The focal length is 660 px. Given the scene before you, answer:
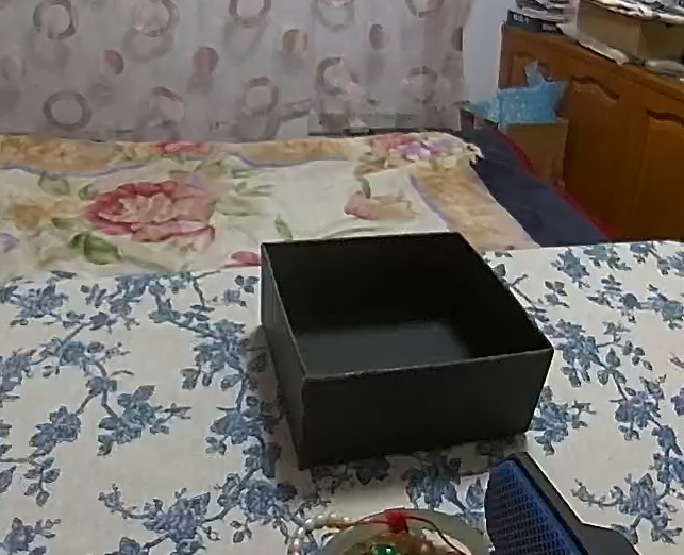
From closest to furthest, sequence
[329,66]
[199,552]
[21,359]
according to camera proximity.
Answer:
[199,552]
[21,359]
[329,66]

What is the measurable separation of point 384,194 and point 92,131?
4.018 feet

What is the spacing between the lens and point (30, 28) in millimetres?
1842

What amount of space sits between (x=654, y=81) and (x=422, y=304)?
5.094 feet

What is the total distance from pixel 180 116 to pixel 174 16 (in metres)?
0.350

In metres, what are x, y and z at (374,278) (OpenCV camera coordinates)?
(0.021, 0.000, 0.407)

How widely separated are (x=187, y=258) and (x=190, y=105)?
4.127ft

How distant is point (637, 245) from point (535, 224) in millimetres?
736

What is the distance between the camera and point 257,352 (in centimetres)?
38.6

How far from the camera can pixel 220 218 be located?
1.199 m

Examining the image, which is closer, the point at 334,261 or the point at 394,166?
the point at 334,261

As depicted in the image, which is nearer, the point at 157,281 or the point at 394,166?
the point at 157,281

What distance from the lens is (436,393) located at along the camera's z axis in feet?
0.993

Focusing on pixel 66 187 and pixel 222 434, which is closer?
pixel 222 434

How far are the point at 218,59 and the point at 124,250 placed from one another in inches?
49.42

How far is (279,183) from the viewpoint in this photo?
4.469ft

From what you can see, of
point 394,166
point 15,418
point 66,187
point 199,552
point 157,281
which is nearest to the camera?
point 199,552

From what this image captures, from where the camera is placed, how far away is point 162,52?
2022mm

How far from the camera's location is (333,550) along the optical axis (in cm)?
25.2

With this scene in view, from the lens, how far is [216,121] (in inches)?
86.21

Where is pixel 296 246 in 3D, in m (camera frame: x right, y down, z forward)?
(-0.027, -0.018, 0.386)

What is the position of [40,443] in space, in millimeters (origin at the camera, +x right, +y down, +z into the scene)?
(-151, 86, 301)

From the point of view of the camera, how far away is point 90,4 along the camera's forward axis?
73.69 inches
